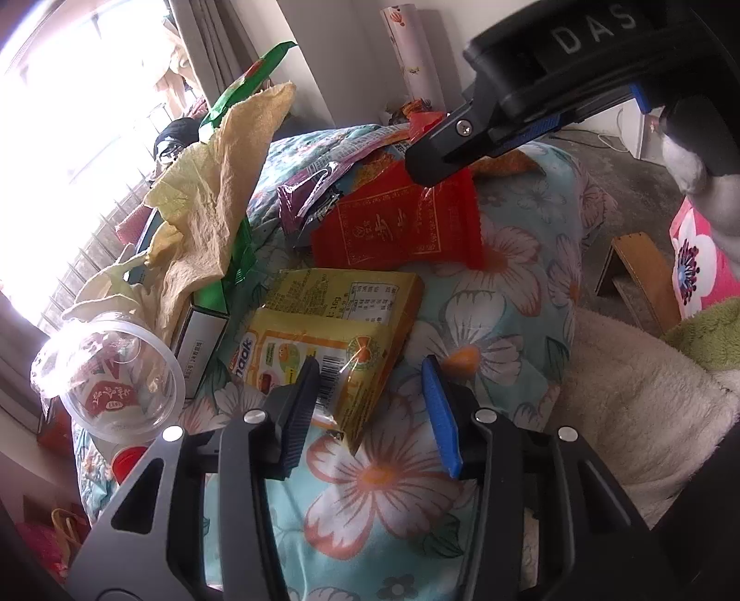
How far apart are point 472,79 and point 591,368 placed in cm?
169.9

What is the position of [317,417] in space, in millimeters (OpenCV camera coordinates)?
(-24, 53, 114)

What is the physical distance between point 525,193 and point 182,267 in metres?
0.239

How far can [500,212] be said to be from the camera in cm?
16.7

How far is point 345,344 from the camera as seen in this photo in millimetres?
127

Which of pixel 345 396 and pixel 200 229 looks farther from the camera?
pixel 200 229

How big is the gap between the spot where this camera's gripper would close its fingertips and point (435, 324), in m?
0.037

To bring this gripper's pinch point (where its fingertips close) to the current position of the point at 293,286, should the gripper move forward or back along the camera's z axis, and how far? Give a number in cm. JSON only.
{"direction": "forward", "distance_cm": 3.3}

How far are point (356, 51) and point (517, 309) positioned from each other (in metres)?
1.736

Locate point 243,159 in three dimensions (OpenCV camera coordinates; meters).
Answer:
(-0.058, -0.061, 0.109)

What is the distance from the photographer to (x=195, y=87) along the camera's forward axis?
1394 millimetres

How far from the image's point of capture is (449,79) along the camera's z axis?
4.072ft

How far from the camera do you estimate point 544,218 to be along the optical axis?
16.3 cm

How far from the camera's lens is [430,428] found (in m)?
0.107

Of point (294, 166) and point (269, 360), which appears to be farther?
point (294, 166)

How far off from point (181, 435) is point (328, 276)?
11.7cm

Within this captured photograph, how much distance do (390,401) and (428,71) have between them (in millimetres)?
1610

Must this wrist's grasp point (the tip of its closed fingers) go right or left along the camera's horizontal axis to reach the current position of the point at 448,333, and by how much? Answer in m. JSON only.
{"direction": "right", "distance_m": 0.037}

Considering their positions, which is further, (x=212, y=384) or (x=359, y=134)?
(x=359, y=134)

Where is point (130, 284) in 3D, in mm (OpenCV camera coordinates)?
(-230, -10, 197)

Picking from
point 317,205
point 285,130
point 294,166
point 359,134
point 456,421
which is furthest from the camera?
point 285,130

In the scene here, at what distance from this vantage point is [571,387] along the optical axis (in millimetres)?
142

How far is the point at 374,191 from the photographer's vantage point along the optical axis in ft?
0.556

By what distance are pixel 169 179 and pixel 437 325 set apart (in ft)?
0.601

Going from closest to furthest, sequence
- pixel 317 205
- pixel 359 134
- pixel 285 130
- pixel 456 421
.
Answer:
1. pixel 456 421
2. pixel 317 205
3. pixel 359 134
4. pixel 285 130

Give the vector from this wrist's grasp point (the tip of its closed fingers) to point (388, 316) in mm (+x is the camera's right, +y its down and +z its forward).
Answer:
(8, -25, 3)

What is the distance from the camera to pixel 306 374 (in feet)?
0.348
